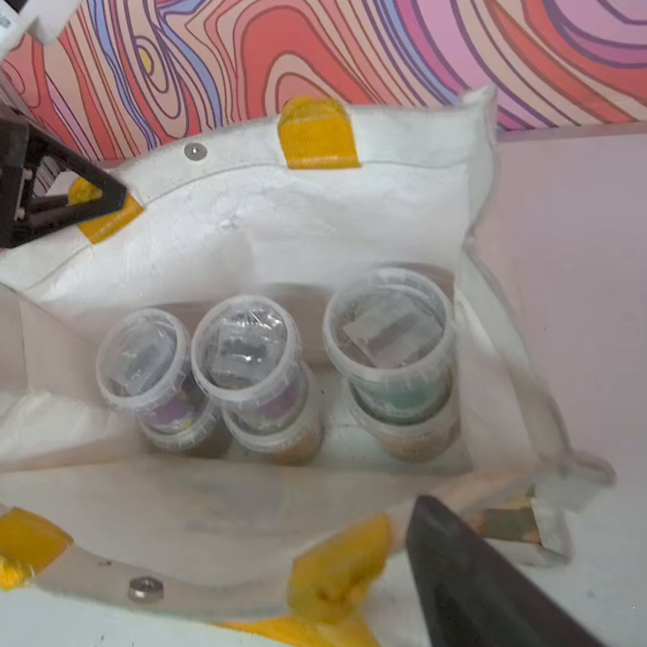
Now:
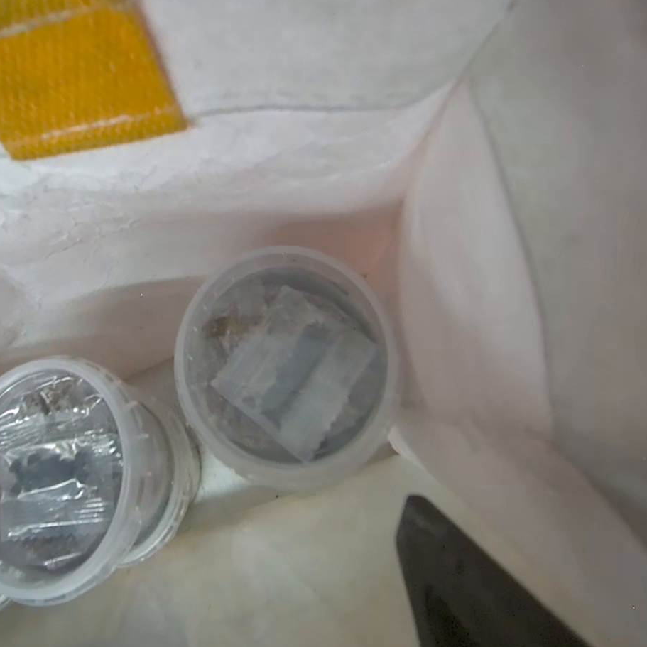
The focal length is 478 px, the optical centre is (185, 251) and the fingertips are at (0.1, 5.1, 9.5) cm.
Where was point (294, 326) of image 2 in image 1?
[396, 311]
